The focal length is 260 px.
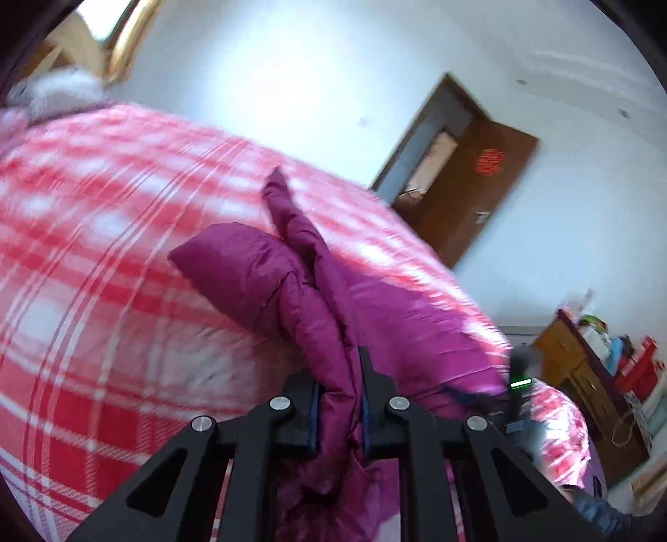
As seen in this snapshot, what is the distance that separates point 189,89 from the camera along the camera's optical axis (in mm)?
1338

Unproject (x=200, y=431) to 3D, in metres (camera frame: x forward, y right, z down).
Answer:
(0.062, -0.042, 0.045)

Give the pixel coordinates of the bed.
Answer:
[83,258]

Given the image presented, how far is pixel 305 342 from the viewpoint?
0.105 m

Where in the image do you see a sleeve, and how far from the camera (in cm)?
(234, 267), 12.6 cm

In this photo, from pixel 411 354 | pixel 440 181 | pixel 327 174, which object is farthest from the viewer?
pixel 440 181

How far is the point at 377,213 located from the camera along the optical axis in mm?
1000

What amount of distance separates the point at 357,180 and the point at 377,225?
1.751 meters

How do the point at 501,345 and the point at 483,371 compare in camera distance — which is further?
the point at 501,345

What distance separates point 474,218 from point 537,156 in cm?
97.9

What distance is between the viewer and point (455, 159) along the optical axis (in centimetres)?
247.3

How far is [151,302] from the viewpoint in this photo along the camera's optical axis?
19.2 centimetres

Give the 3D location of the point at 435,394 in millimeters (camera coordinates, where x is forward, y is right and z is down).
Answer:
(261, 114, 123)

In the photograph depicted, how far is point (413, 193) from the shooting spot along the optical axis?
4441 mm

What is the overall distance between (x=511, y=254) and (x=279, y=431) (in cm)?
241.5

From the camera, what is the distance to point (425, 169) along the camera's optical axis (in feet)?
13.522

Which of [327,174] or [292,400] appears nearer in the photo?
[292,400]

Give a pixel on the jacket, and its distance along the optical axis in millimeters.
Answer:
(317, 317), 113 millimeters

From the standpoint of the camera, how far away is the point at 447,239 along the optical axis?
2.439 meters

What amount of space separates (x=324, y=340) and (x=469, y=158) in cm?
298.9
